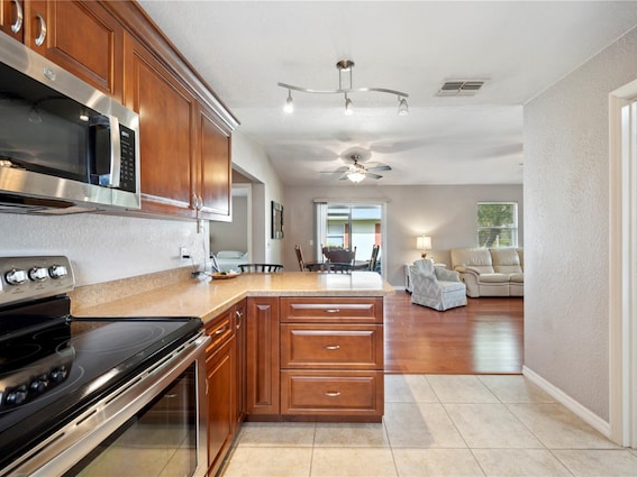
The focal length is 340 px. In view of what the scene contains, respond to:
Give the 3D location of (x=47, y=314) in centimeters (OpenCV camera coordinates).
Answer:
(-103, 29, 133)

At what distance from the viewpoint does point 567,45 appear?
6.42 feet

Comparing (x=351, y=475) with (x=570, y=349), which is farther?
(x=570, y=349)

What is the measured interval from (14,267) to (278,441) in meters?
1.64

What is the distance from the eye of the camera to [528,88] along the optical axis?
253 centimetres

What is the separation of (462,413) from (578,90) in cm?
237

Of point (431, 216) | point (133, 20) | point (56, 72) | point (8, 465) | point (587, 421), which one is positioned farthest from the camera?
point (431, 216)

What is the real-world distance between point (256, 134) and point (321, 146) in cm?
105

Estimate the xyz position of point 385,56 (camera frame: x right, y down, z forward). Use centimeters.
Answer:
(42, -113, 207)

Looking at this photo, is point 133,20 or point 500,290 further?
point 500,290

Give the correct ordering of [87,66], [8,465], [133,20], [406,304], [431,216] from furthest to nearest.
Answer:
1. [431,216]
2. [406,304]
3. [133,20]
4. [87,66]
5. [8,465]

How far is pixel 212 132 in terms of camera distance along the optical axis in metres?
2.45

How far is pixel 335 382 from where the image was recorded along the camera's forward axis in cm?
216

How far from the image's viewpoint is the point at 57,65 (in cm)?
110

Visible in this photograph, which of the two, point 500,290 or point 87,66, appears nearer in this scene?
point 87,66

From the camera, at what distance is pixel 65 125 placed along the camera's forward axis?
108 cm

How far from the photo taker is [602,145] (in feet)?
6.62

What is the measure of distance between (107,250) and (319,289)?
3.97 feet

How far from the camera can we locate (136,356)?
1.04 m

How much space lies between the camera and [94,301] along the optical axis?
1.71m

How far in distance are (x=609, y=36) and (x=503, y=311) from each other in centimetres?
442

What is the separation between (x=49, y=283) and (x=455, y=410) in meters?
2.50

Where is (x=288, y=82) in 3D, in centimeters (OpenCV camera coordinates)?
(-22, -113, 246)
